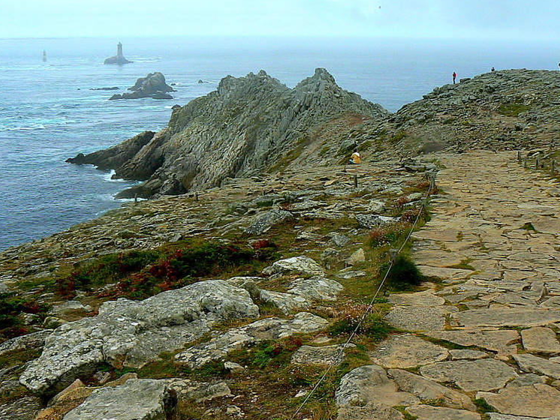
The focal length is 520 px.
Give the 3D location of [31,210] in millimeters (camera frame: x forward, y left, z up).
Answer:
(43548, 21183, -38)

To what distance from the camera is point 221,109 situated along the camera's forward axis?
53.3 meters

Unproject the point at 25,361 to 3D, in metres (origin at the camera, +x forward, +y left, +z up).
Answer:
(7.69, 3.81, -2.27)

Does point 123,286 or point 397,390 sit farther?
point 123,286

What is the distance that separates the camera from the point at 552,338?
270 inches

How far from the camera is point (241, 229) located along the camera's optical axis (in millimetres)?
14910

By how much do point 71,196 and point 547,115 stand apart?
128 feet

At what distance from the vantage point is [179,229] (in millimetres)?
16426

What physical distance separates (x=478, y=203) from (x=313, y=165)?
54.7 ft

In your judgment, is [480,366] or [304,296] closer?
[480,366]

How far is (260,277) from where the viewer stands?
10488 mm

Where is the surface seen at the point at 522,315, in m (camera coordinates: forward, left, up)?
(7.72, -3.46, -1.50)

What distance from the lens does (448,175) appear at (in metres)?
20.3

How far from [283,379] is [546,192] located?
12933 millimetres

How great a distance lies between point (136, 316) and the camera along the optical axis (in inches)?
321

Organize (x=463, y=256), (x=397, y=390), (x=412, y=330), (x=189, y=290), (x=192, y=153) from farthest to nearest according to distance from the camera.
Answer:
(x=192, y=153) → (x=463, y=256) → (x=189, y=290) → (x=412, y=330) → (x=397, y=390)

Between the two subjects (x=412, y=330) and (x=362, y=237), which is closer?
(x=412, y=330)

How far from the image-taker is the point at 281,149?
40811mm

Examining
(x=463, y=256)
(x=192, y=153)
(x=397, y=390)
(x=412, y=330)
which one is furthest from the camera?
(x=192, y=153)

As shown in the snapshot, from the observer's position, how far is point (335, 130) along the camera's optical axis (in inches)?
1518

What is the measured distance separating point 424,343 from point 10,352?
625 cm

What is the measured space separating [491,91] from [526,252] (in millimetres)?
28687

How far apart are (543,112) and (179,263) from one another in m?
26.3
